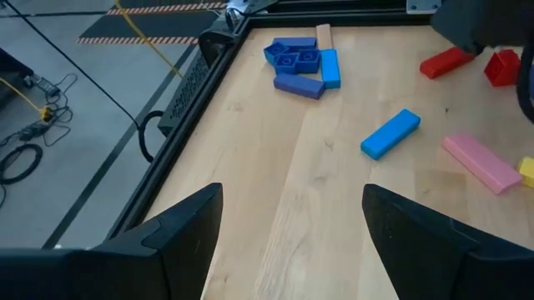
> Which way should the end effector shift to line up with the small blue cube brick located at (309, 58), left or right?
right
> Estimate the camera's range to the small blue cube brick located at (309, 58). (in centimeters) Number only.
42.4
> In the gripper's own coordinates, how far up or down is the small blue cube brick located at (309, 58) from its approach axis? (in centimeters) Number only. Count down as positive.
-5.0
